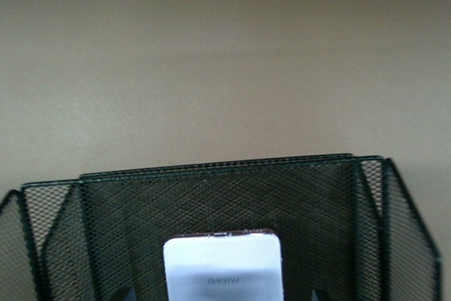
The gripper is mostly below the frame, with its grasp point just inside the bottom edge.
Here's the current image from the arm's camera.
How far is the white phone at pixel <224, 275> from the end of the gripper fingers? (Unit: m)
0.025
